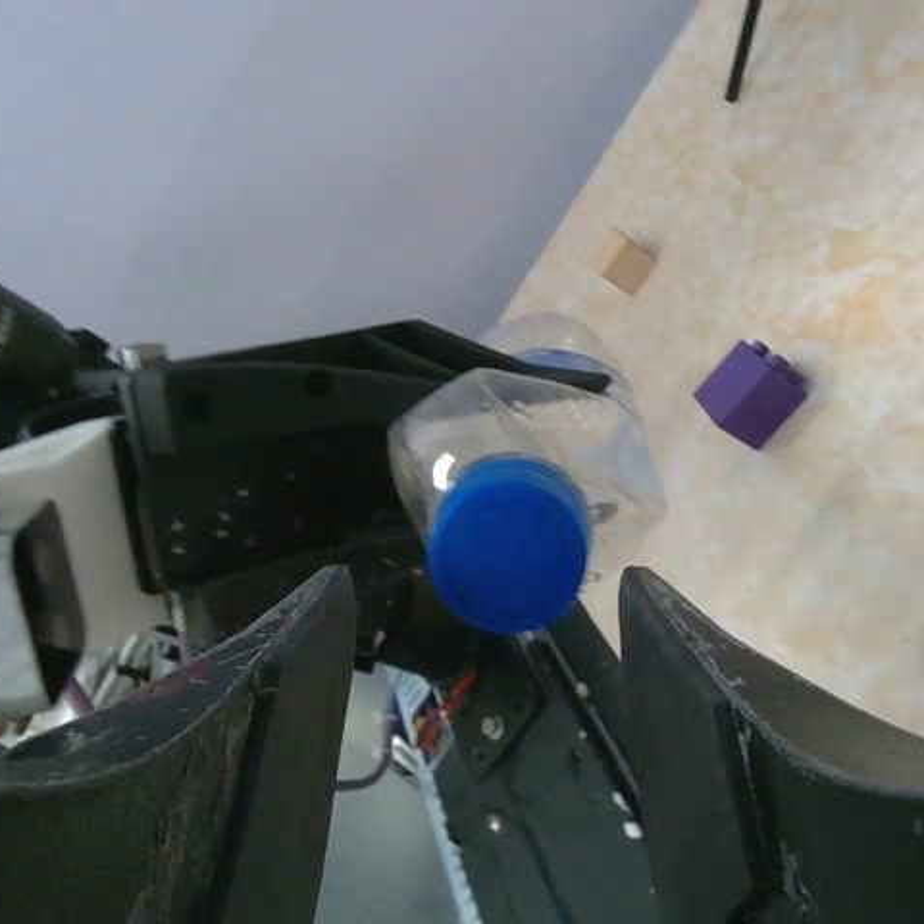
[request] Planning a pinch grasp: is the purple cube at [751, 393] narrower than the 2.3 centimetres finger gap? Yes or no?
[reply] no
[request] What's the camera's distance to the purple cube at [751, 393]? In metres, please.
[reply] It's roughly 0.403 metres from the lens.
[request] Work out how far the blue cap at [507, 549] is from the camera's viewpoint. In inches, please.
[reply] Roughly 5.9 inches from the viewpoint.
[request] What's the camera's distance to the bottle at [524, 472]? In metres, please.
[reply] Depth: 0.152 metres.
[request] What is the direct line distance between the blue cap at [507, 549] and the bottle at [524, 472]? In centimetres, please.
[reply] roughly 1.4 centimetres
